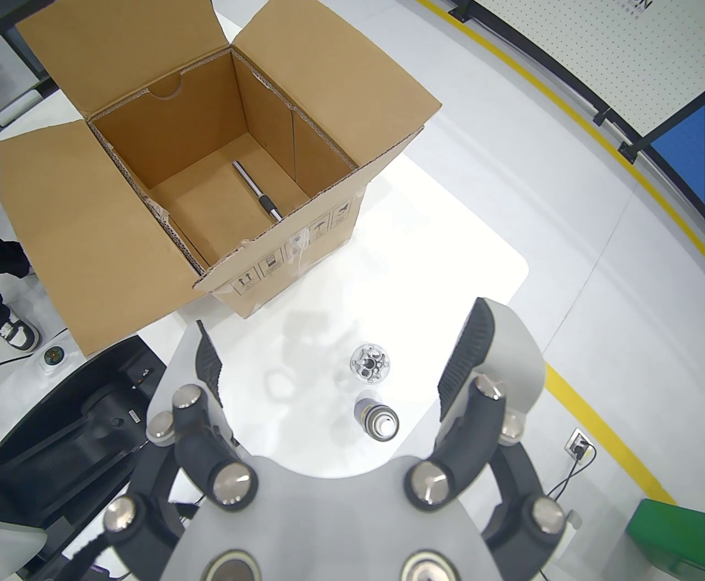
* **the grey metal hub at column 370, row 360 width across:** 5.5cm
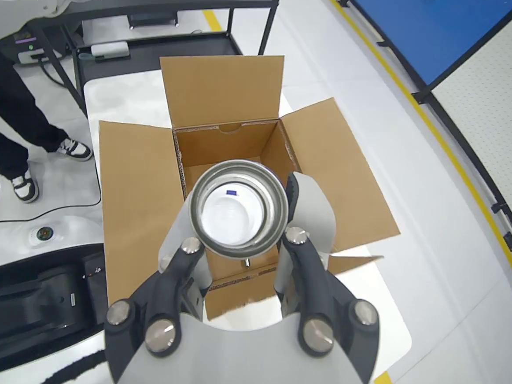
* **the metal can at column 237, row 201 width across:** 4.4cm
